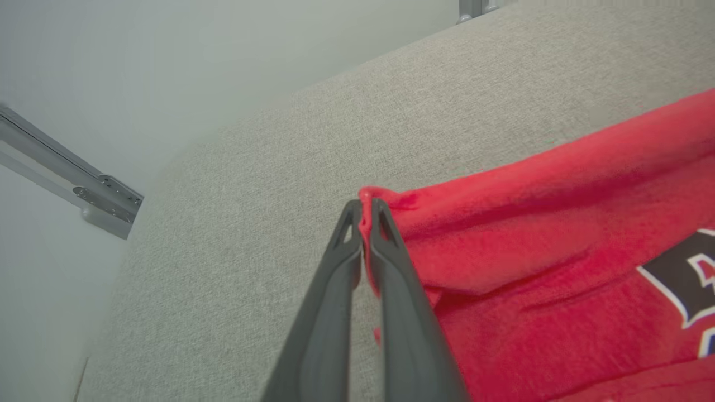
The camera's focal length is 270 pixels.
Which is at less depth: the spot at (124, 38) or the spot at (322, 172)? spot at (322, 172)
Please report the distance between the lens and the spot at (105, 89). Answer in inches. Roughly is fine. Number only. 22
Estimate depth: the spot at (161, 177). Answer in inches. Roughly is fine. Number only. 14
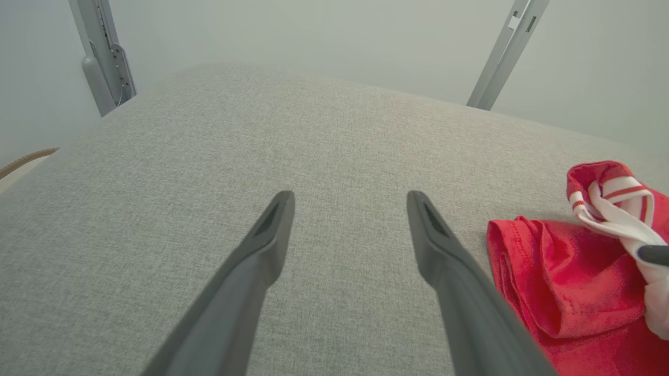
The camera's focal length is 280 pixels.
Which is at less depth: the spot at (230, 22) or the spot at (34, 291)? spot at (34, 291)
Please report the distance between the lens and the spot at (587, 238). Answer in inches. Roughly is fine. Number only. 8
Estimate depth: the spot at (245, 163). Answer in inches. Roughly is fine. Number only. 10
